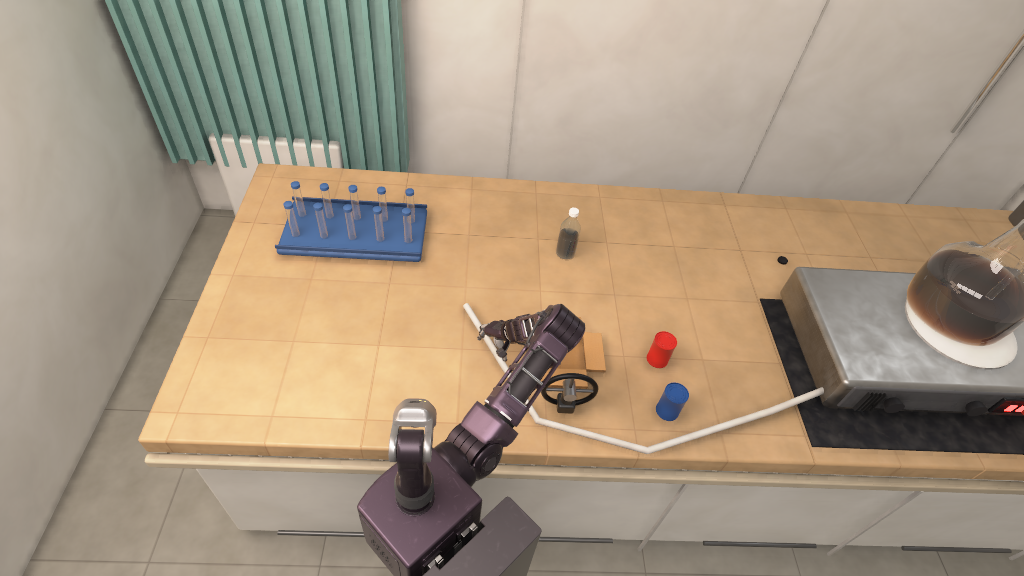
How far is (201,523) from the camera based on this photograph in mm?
2268

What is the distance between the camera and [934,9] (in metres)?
2.54

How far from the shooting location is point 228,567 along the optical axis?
2.18 metres

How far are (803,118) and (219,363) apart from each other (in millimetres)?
2743

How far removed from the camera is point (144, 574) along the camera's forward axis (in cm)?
214.0

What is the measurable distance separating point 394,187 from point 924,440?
1918 mm

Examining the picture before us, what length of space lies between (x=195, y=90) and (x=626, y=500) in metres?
2.43

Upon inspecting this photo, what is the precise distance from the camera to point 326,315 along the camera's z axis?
6.204 feet

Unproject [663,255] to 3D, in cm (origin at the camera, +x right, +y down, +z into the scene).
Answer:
(54.5, -11.7, 219.0)

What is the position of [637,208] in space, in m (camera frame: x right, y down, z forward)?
(0.484, -0.307, 2.350)

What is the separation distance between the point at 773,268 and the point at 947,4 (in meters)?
1.44

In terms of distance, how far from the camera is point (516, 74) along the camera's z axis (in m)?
2.75

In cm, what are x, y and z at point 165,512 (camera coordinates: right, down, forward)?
(-130.0, 84.2, 228.3)

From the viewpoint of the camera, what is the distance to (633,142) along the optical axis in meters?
3.04

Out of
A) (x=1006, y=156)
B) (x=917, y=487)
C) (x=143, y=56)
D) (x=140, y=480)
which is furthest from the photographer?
(x=1006, y=156)

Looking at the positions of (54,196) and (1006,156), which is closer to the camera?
(54,196)

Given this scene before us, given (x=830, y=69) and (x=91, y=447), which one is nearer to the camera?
(x=91, y=447)

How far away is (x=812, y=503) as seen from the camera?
2.03 metres

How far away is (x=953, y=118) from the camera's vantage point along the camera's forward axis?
2.94 m

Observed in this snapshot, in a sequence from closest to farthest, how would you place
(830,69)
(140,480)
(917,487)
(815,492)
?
1. (917,487)
2. (815,492)
3. (140,480)
4. (830,69)

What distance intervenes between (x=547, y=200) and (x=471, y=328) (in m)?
0.69

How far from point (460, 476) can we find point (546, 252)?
45.85 inches

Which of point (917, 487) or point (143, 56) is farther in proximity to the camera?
point (143, 56)
